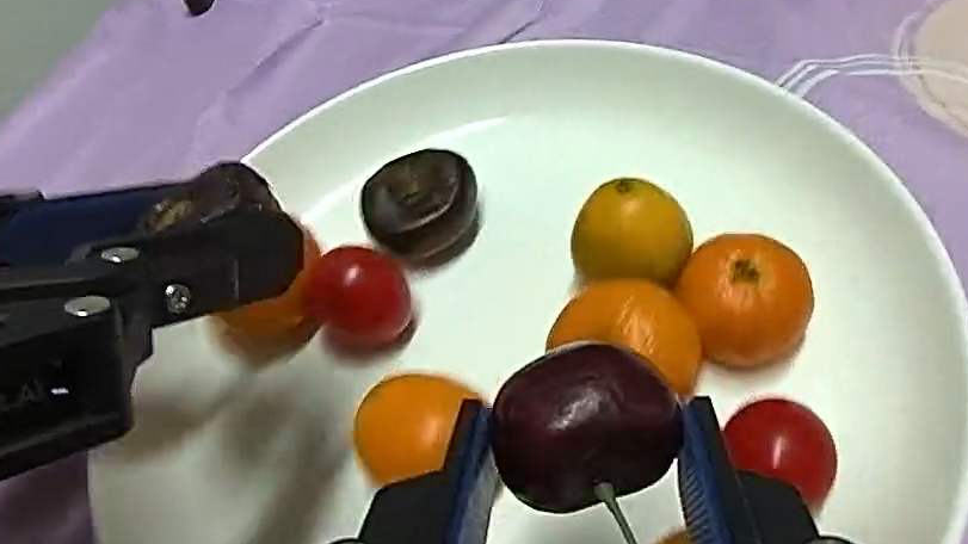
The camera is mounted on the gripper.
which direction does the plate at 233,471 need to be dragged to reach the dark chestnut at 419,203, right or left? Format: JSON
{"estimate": "right"}
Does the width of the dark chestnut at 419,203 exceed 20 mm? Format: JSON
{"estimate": true}
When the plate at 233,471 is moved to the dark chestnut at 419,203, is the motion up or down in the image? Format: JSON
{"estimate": "up"}
